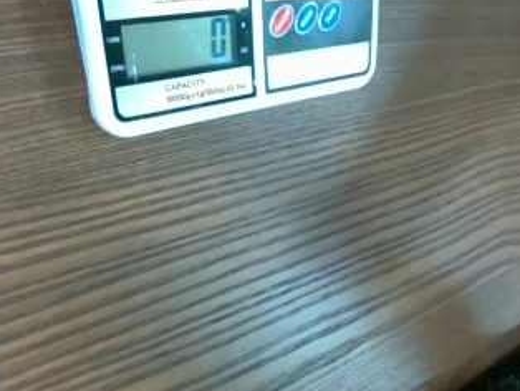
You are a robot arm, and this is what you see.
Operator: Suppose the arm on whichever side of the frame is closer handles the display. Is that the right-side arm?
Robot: no
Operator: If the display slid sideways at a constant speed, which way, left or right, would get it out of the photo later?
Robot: right
